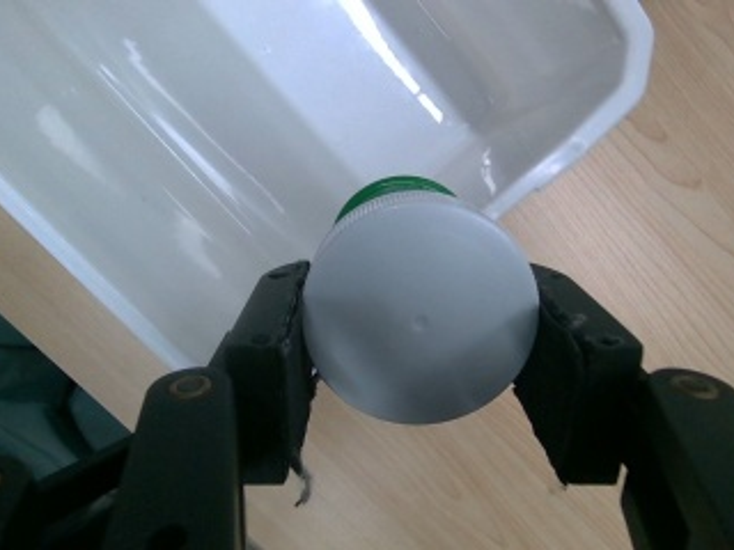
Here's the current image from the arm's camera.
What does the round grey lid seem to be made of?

It seems to be made of plastic.

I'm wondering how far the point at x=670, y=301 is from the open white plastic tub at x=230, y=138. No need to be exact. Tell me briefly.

Best guess: 0.27 metres.

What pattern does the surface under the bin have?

It has a light brown wood-grain pattern.

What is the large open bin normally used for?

It is normally used for holding or storing things.

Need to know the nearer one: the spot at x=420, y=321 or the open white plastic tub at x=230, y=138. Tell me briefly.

It's the spot at x=420, y=321.

